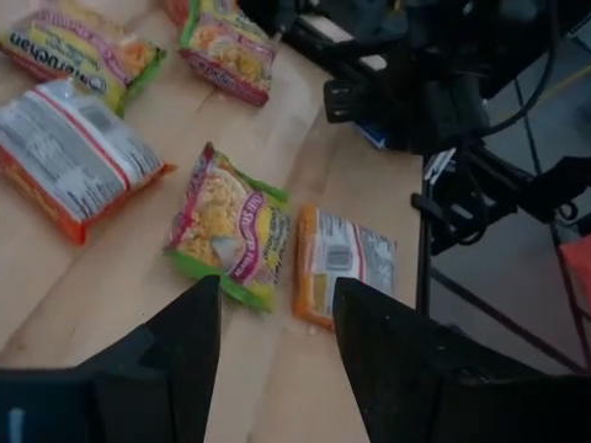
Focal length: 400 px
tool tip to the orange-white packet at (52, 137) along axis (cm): 22.5
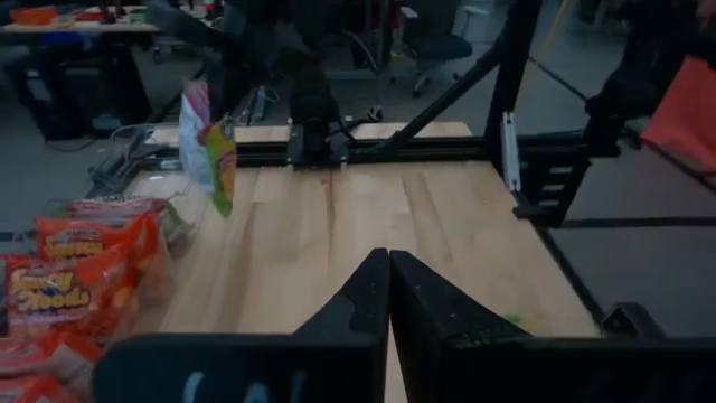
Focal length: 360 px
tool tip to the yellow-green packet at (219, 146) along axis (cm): 30.5
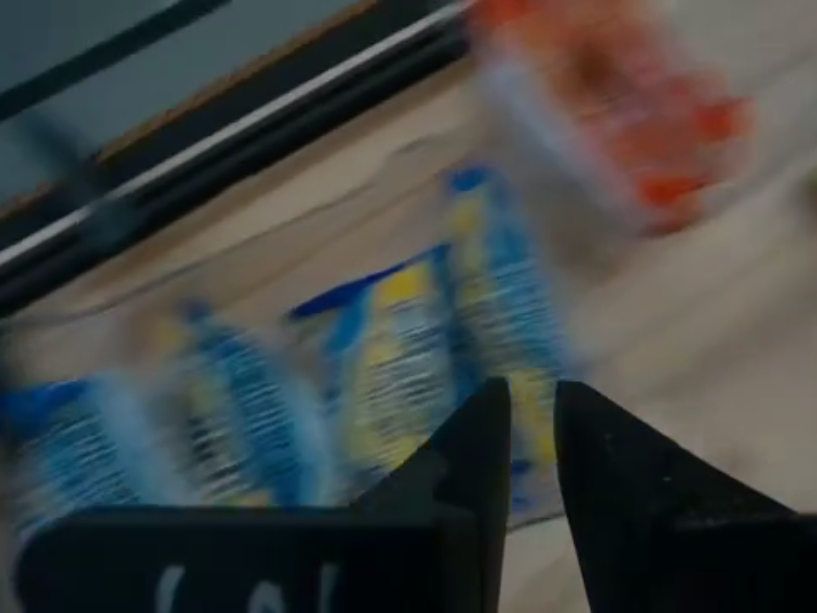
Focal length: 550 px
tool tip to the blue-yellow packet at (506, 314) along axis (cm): 12.4
